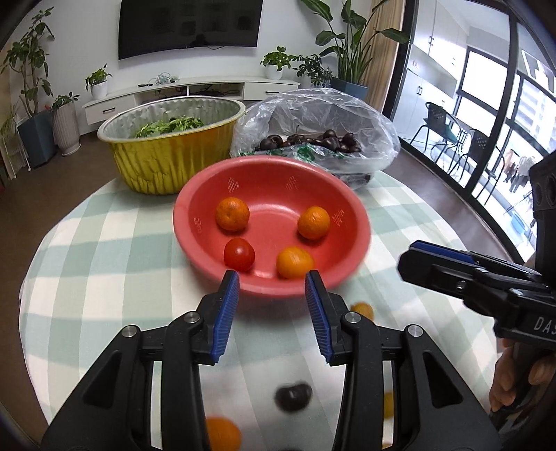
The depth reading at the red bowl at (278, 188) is 11 inches.
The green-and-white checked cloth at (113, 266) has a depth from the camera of 7 inches.
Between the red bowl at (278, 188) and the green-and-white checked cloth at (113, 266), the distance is 9 inches.
